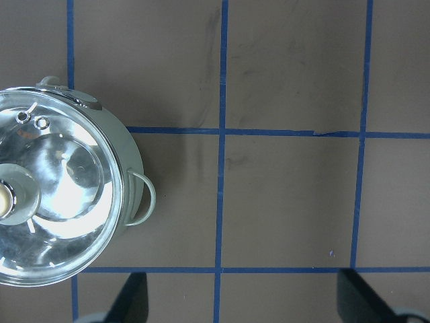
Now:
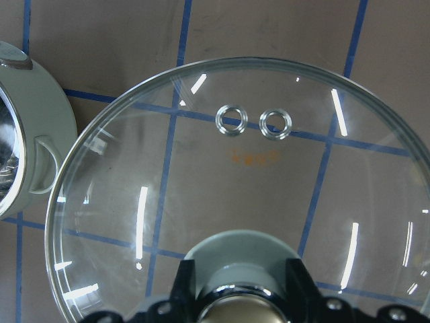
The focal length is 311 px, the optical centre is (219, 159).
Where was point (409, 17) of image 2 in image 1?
[406, 26]
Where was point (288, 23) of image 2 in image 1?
[312, 42]
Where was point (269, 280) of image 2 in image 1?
out of view
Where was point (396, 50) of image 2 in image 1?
[401, 53]
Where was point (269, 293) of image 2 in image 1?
out of view
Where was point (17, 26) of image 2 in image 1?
[62, 74]
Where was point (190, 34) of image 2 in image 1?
[229, 61]
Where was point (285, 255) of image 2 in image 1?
moved
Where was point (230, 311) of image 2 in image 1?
out of view
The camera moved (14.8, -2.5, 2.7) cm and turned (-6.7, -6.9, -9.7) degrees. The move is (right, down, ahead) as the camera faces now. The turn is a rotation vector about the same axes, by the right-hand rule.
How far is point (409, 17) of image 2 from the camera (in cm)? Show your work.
In image 1: (406, 26)
Lens distortion: small
Corrected for the turn = (406, 26) rotated by (6.7, 6.9, 9.7) degrees = (501, 8)
Shift in x = 501 - 409 = 92 px
Pixels from centre = 501 - 219 = 282 px
Depth = (focal length · move right - pixels from centre · move ahead) / shift = (311 · 14.8 - 282 · 2.7) / 92 = (4602.8 - 761.4) / 92 = 3841.4 / 92 = 41.8 cm
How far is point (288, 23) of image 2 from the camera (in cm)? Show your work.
In image 1: (312, 42)
Lens distortion: small
Corrected for the turn = (312, 42) rotated by (6.7, 6.9, 9.7) degrees = (385, 14)
Shift in x = 385 - 288 = 97 px
Pixels from centre = 385 - 219 = 166 px
Depth = (focal length · move right - pixels from centre · move ahead) / shift = (311 · 14.8 - 166 · 2.7) / 97 = (4602.8 - 448.2) / 97 = 4154.6 / 97 = 42.8 cm
